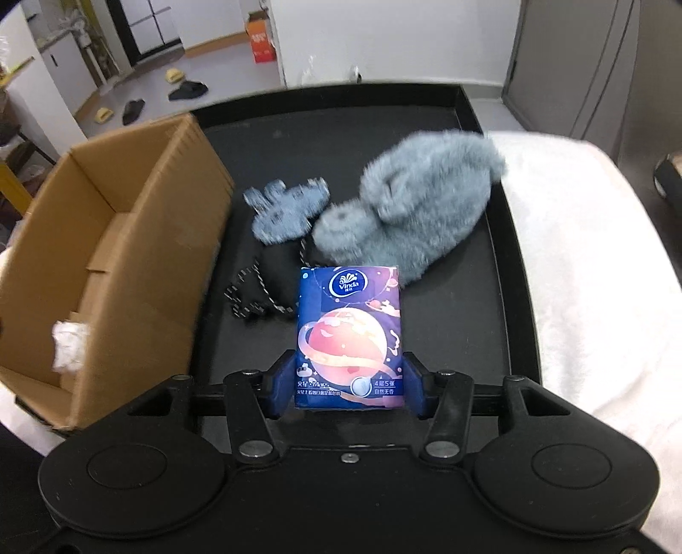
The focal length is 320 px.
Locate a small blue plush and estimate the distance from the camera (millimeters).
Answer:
(286, 209), 214 millimeters

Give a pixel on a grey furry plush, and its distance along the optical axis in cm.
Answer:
(408, 209), 15.8 cm

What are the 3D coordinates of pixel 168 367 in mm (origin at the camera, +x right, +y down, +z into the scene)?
(-100, 47, 150)

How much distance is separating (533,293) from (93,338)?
0.811ft

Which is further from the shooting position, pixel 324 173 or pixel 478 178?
pixel 324 173

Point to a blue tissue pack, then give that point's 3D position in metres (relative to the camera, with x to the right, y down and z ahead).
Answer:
(348, 337), at (-0.001, 0.022, 0.129)

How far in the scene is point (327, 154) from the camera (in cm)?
26.4

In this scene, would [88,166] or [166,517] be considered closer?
[166,517]

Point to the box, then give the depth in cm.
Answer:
(140,222), 13.0 cm

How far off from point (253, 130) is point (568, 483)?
348mm

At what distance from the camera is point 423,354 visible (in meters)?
0.185

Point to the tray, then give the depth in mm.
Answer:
[481,307], 196 mm

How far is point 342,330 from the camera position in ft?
0.426

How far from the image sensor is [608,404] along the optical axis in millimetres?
148

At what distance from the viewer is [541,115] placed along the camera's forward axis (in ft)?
2.857

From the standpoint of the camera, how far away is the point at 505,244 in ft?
0.644

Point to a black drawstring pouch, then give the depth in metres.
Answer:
(273,282), 0.190 metres

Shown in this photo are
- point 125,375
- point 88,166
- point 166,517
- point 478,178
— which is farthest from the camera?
point 88,166

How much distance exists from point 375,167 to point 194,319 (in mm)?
139

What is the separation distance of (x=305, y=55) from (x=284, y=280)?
1031mm

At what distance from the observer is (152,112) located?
120.9cm

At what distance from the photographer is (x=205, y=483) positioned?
43mm

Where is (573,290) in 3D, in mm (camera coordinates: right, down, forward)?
(156, 5, 183)
